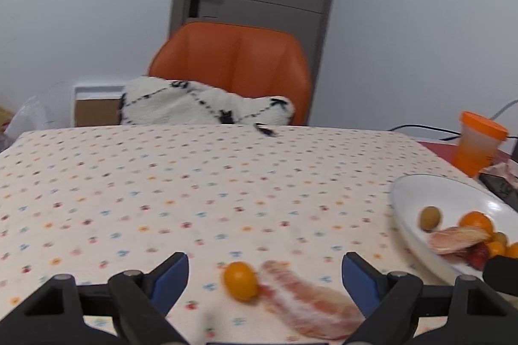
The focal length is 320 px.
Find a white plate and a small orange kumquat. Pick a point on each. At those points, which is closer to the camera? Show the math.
White plate: at (411, 196), depth ≈ 32.9 cm
Small orange kumquat: at (241, 280), depth ≈ 20.1 cm
Comparison: 20.1 < 32.9
Answer: small orange kumquat
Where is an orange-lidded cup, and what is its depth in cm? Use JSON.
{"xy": [477, 143], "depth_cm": 48.0}
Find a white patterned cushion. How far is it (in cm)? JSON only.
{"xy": [201, 104], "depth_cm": 81.1}
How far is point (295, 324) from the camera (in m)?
0.188
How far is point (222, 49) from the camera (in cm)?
90.6
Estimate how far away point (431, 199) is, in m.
0.343
